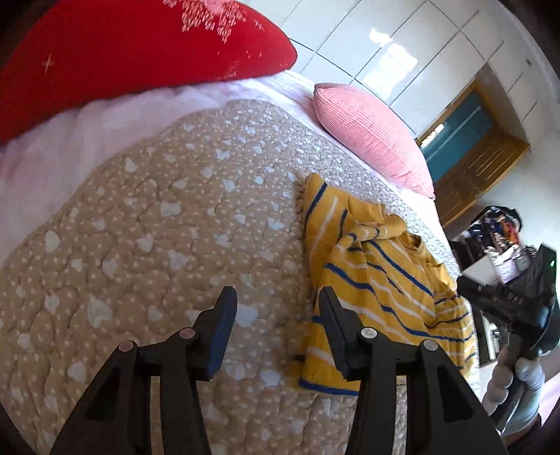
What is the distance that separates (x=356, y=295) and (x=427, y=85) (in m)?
2.314

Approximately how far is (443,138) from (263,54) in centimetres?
333.6

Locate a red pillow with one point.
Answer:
[123, 53]

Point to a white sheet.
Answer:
(53,140)

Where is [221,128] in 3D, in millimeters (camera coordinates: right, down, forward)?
(-74, -143, 251)

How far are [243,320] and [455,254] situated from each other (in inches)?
104.12

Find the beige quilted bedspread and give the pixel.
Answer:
(158, 228)

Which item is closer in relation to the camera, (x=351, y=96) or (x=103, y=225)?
(x=103, y=225)

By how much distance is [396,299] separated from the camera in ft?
0.611

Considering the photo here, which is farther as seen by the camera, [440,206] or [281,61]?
[440,206]

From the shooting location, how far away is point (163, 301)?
0.113 metres

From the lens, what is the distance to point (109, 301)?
0.092 m

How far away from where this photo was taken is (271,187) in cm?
23.7

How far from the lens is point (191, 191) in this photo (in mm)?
174

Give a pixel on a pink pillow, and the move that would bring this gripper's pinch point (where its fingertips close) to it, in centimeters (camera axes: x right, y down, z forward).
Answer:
(368, 133), offset (21.0, -27.6, 29.9)

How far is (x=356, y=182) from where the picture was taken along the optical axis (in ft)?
1.324

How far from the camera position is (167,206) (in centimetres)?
15.2

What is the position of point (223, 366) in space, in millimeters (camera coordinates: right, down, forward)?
(-32, 76, 109)

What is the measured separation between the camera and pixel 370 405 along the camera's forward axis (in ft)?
0.137

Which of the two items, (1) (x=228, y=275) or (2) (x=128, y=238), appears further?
(1) (x=228, y=275)

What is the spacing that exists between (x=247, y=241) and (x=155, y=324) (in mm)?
99
